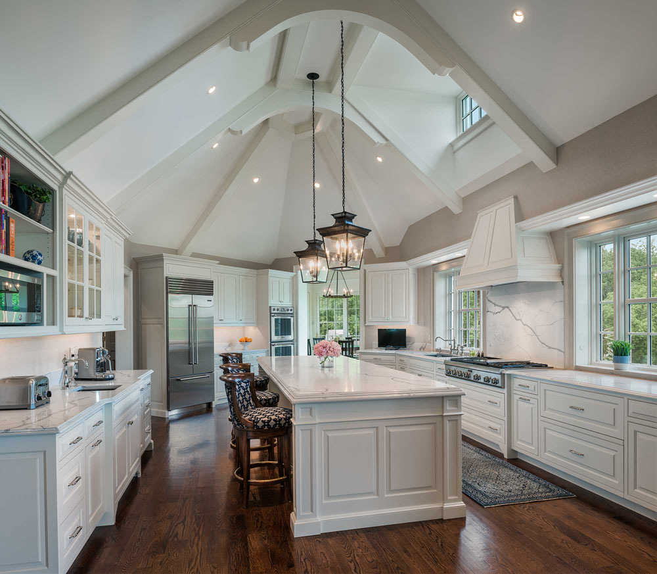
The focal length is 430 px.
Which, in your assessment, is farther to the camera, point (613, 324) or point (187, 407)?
point (187, 407)

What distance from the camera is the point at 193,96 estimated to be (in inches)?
176

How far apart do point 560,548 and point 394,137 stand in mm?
4845

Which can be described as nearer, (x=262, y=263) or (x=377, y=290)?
(x=377, y=290)

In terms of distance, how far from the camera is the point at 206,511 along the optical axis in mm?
3258

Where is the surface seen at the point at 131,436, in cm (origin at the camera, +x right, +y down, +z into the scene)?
(-172, 131, 373)

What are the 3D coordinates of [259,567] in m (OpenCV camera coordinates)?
(-0.40, 1.63, 2.50)

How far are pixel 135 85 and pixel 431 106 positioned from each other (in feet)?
12.7

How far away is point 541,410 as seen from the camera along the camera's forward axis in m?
3.96

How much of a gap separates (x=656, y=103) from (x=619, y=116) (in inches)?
13.2

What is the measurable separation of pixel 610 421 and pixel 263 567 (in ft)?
8.92

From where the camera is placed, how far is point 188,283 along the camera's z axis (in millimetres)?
7020

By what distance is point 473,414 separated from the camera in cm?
498

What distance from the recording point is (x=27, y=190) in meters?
2.85

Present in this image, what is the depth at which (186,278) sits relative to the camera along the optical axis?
6996 mm

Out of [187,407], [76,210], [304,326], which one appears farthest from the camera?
[304,326]

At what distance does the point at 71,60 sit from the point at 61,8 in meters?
0.41

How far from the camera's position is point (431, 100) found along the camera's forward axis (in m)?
5.86

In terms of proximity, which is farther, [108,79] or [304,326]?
[304,326]

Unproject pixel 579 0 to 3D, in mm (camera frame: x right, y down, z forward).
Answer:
(1755, -2001, 2994)

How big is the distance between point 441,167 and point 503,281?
6.96ft

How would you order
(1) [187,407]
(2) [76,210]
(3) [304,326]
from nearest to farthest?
(2) [76,210] → (1) [187,407] → (3) [304,326]

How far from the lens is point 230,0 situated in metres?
3.46
